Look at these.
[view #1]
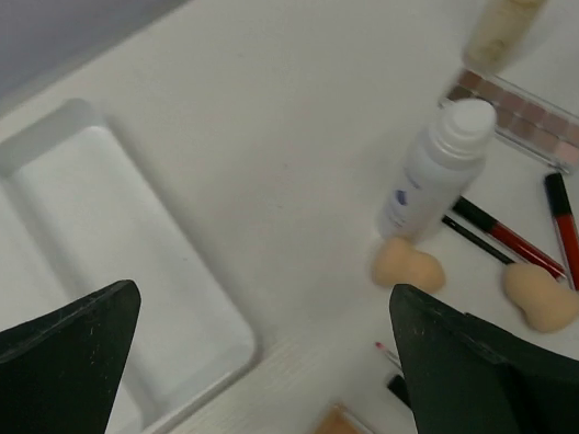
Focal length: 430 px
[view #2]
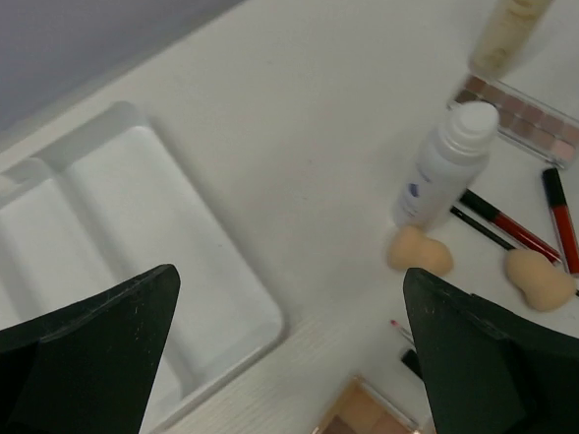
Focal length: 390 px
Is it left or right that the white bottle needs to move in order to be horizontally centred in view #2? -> Left.
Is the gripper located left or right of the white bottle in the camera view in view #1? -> Left.
